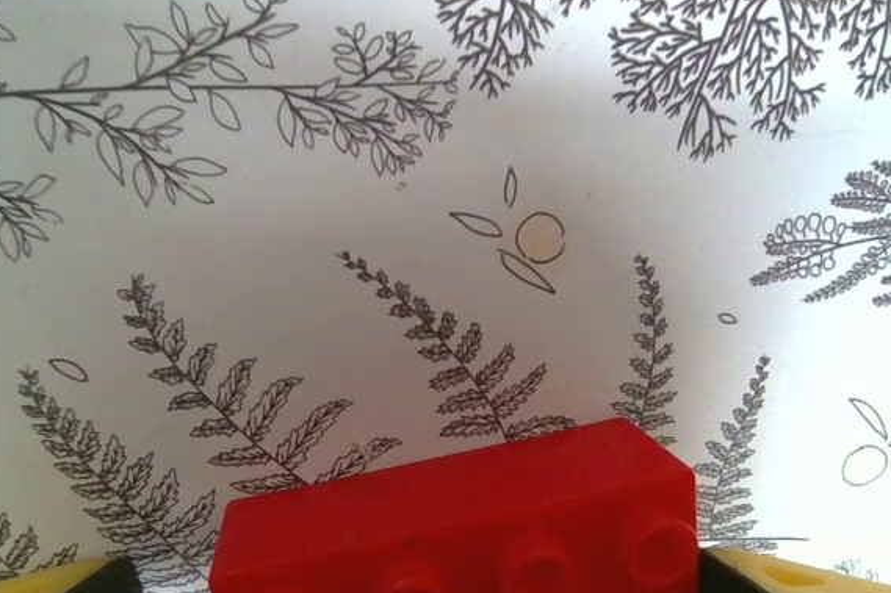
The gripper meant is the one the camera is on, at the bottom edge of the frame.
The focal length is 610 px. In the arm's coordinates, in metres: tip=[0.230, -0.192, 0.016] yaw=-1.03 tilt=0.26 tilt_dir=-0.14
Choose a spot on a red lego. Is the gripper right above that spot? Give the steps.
Red lego: pixel (461, 581)
Where the gripper would land: (407, 579)
Gap right in the image ≈ 0.005 m
Gap up in the image ≈ 0.008 m
Image right, in the arm's axes = (cos(yaw), sin(yaw)) = (cos(-1.03), sin(-1.03)) = (0.515, -0.857)
Image up, in the arm's axes = (-sin(yaw), cos(yaw)) = (0.857, 0.515)
Move = gap right × image right + gap up × image up = 0.005 × (0.515, -0.857) + 0.008 × (0.857, 0.515) = (0.009, 0.000) m
Goal = tip + move = (0.230, -0.192) + (0.009, 0.000) = (0.239, -0.192) m
Distance to move = √(0.009² + 0.000²) = 0.009 m
Lined up (within 0.02 m)? 0.009 < 0.02, so yes
